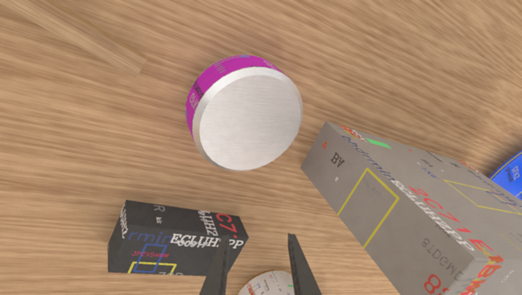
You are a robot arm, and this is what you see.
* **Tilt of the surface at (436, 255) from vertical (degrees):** 0
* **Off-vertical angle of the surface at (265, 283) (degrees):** 0
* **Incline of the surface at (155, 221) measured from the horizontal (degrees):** 90
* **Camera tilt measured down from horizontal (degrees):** 51
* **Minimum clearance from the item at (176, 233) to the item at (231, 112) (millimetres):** 64
